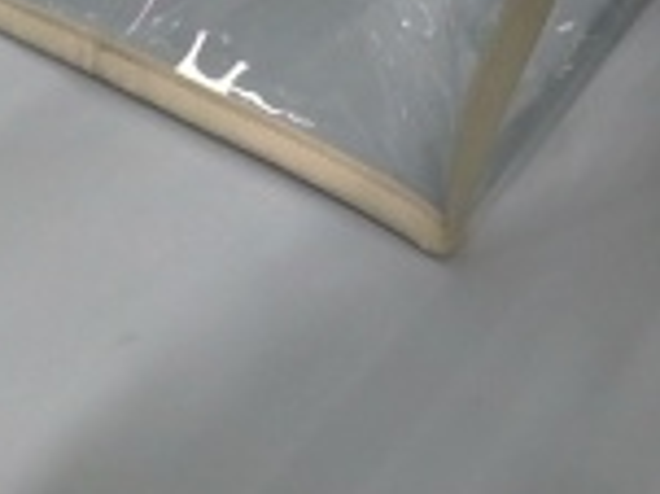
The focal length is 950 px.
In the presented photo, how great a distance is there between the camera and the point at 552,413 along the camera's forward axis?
21.0cm

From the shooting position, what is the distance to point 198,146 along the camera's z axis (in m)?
0.255

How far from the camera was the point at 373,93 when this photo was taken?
10.48 inches

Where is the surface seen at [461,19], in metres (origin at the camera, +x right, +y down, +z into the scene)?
(0.038, -0.066, 0.285)

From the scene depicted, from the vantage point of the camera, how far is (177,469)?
20.0 centimetres

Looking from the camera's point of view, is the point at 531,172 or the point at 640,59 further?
the point at 640,59

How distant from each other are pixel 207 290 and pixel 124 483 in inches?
2.01

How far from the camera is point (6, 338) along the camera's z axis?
0.218m

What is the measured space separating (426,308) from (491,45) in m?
0.061

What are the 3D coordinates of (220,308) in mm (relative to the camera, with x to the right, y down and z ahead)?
(-26, 15, 224)

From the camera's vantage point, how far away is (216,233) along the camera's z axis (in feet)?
0.778

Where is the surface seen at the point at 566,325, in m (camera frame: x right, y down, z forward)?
(0.055, 0.019, 0.224)

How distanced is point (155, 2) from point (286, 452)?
0.150 meters

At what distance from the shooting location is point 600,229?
24.1 centimetres

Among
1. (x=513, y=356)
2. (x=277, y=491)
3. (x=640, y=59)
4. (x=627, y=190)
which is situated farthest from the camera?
(x=640, y=59)

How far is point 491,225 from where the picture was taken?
0.790 feet

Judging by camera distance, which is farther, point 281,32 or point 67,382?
point 281,32

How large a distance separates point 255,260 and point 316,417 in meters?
0.045

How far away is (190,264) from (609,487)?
0.109 m

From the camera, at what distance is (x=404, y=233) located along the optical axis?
238 mm

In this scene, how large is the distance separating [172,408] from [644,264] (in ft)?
0.391

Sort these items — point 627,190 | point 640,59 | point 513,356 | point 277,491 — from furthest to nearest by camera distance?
point 640,59 → point 627,190 → point 513,356 → point 277,491
